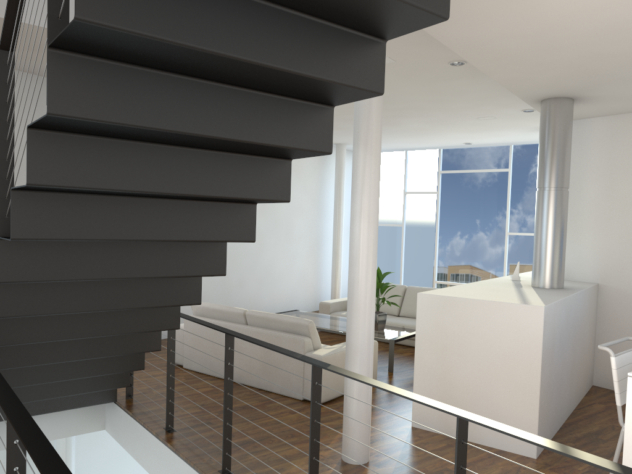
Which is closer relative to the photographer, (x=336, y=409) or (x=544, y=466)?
(x=544, y=466)

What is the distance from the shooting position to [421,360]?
3.39 m

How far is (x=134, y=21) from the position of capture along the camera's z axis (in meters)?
1.23

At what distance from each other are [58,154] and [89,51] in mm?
366

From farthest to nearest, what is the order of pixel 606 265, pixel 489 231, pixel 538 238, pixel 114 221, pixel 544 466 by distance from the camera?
pixel 489 231
pixel 606 265
pixel 538 238
pixel 544 466
pixel 114 221

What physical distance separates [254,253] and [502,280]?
3279 mm

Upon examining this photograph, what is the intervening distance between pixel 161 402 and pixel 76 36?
2.94m

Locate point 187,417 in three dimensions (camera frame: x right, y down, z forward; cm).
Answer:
(-81, 105, 346)

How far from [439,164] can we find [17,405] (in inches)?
281

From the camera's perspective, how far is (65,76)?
1.37 m

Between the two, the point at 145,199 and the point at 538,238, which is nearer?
the point at 145,199

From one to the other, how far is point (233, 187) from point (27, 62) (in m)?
3.12

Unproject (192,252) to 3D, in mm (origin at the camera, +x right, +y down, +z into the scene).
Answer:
(-546, 6, 2414)

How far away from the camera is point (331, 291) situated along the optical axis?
7894mm

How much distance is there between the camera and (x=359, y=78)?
1655 mm

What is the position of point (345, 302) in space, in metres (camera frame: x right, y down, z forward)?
(0.35, 0.61, 6.61)

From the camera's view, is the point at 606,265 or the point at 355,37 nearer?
the point at 355,37

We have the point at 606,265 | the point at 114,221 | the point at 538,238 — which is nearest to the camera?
the point at 114,221

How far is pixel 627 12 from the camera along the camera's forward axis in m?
2.35

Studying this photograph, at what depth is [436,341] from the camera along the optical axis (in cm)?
333

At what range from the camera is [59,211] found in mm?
1840

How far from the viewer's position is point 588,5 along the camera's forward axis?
90.1 inches

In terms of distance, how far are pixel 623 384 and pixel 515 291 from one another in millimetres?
1390
